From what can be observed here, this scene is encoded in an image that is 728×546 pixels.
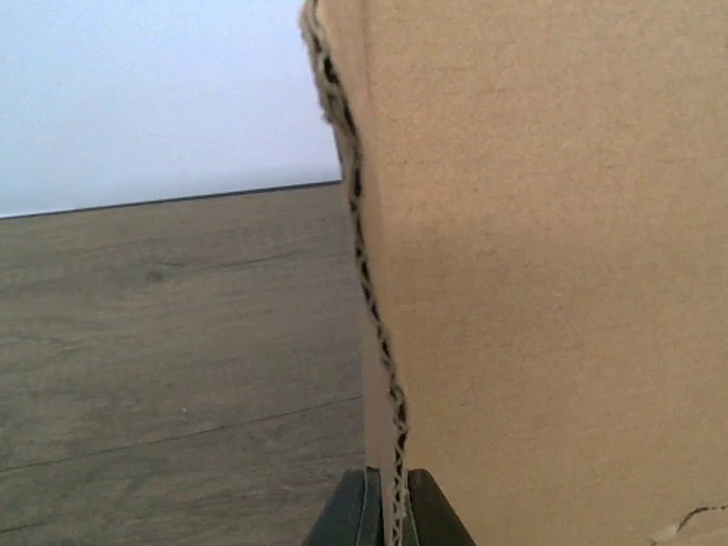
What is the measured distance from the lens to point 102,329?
350 millimetres

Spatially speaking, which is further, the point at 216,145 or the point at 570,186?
the point at 216,145

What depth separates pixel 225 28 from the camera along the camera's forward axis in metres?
0.425

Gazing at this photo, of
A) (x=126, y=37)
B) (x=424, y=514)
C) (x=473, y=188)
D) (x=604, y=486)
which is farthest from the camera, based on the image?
(x=126, y=37)

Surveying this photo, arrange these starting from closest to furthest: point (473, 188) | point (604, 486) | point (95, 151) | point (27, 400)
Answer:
point (473, 188)
point (604, 486)
point (27, 400)
point (95, 151)

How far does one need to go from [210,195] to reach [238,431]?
26.1cm

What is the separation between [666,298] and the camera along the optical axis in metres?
0.141

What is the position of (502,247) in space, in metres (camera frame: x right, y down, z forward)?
(0.028, -0.005, 0.118)

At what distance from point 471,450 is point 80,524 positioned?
0.659 feet

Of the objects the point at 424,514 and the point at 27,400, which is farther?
the point at 27,400

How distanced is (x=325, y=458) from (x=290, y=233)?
0.193 m

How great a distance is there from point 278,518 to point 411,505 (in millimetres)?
202

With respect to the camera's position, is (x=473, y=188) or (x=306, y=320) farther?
(x=306, y=320)

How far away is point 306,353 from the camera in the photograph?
0.336 metres

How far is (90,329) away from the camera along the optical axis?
0.350 meters

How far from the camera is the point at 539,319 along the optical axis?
130 millimetres

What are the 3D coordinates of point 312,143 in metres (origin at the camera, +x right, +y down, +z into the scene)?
(-0.043, -0.108, 0.493)

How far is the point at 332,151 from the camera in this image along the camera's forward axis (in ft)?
1.651

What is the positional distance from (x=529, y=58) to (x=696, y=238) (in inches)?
2.63

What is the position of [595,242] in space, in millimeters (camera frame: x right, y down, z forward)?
(51, -7, 126)

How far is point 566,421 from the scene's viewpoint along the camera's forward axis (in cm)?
14.8

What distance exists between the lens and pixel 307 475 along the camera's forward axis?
0.273 meters
